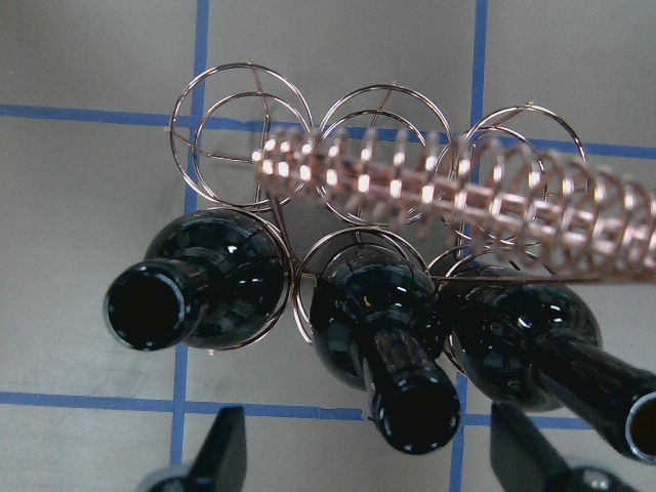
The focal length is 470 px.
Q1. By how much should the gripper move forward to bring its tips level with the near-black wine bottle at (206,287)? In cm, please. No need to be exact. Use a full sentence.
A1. Measured along the approach axis, the fingertips are short of the near-black wine bottle at (206,287) by 3 centimeters.

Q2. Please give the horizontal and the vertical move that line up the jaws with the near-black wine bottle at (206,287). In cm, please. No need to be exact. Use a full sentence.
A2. The gripper is lined up with the near-black wine bottle at (206,287) once it moves 6 centimeters to the left and 4 centimeters up.

